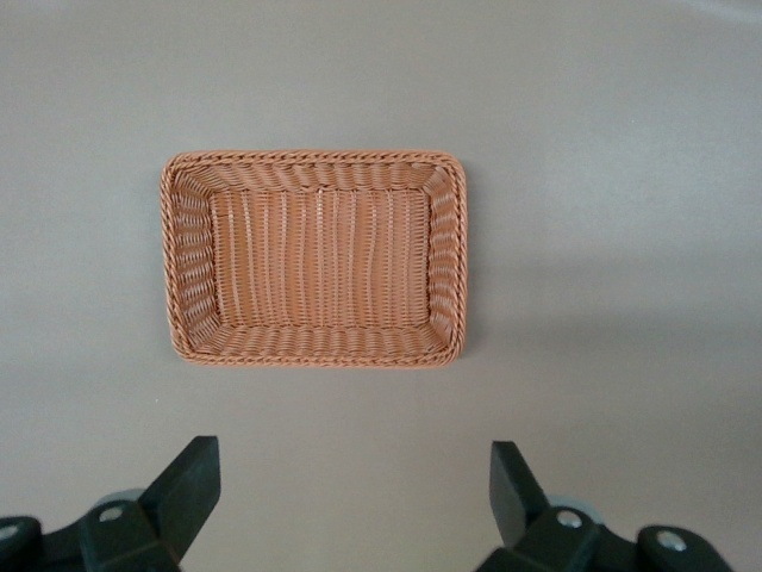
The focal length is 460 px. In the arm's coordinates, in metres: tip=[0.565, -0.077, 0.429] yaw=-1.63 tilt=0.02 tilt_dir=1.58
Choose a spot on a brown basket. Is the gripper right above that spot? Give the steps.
Brown basket: pixel (316, 157)
Going straight down, the gripper lands at: (384, 310)
Gap right in the image ≈ -0.071 m
Gap up in the image ≈ 0.179 m
Image right, in the arm's axes = (cos(yaw), sin(yaw)) = (cos(-1.63), sin(-1.63)) = (-0.059, -0.998)
Image up, in the arm's axes = (-sin(yaw), cos(yaw)) = (0.998, -0.059)
Move = gap right × image right + gap up × image up = -0.071 × (-0.059, -0.998) + 0.179 × (0.998, -0.059) = (0.183, 0.060) m
Goal = tip + move = (0.565, -0.077) + (0.183, 0.060) = (0.748, -0.017) m
Distance to move = √(0.183² + 0.060²) = 0.193 m
Lined up (within 0.02 m)? 0.193 ≥ 0.02, so no
